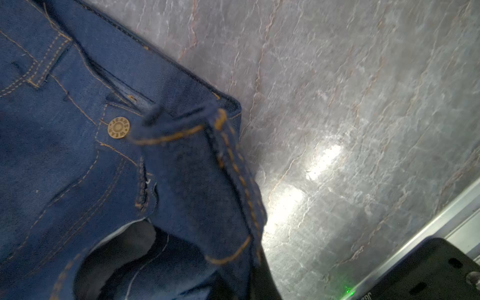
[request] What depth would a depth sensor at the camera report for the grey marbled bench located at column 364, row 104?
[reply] 13.3 cm
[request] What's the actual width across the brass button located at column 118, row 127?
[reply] 2.3 cm
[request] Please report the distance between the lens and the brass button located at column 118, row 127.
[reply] 15.9 cm
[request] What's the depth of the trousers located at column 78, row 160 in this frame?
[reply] 16.6 cm
